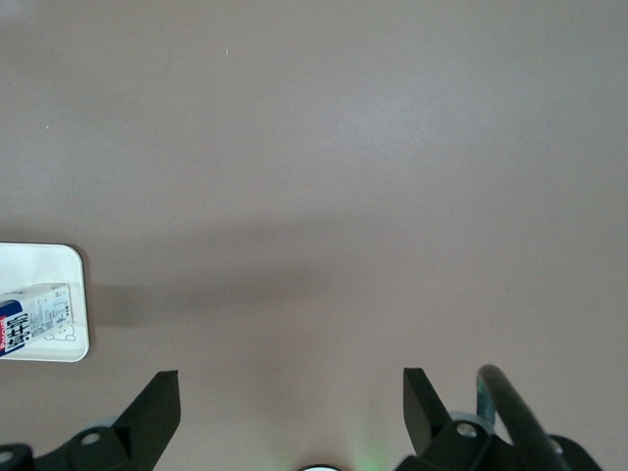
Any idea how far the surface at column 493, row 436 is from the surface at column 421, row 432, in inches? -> 1.0 inches
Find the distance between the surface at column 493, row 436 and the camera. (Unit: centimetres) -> 10.4 centimetres
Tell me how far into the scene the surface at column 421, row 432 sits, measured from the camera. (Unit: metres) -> 0.124 metres
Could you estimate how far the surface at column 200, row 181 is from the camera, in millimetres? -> 629 millimetres
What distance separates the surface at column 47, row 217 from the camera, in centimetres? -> 65.2 centimetres
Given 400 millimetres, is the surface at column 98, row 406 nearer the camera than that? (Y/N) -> N
